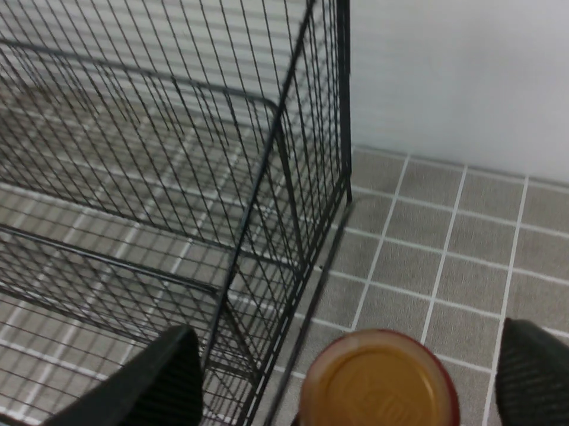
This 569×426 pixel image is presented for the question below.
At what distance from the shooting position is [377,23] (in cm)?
35.8

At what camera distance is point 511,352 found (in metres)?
0.10

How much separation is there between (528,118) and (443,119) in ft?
0.20

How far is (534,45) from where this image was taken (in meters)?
0.33

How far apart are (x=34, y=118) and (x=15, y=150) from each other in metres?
0.04

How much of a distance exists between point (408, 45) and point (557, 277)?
198 mm

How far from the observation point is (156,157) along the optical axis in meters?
0.48

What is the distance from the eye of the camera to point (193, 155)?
0.48 metres

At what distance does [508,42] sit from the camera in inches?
13.22

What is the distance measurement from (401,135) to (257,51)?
0.13 meters

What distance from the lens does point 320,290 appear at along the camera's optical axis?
0.39m

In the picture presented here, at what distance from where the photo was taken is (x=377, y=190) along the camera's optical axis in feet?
1.44

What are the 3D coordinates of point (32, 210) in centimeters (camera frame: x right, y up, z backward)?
(-20.8, 0.2, -47.0)

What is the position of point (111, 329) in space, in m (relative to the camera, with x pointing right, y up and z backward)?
(-0.123, -0.084, -0.396)

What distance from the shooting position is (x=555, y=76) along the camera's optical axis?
342 mm

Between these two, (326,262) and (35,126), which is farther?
(35,126)

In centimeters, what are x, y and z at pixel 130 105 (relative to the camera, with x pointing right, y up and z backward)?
(-14.5, 10.2, -52.7)

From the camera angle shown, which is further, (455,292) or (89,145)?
(89,145)

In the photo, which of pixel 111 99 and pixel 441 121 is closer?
pixel 441 121

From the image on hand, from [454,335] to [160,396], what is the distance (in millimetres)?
306

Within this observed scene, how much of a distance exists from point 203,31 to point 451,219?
242 millimetres
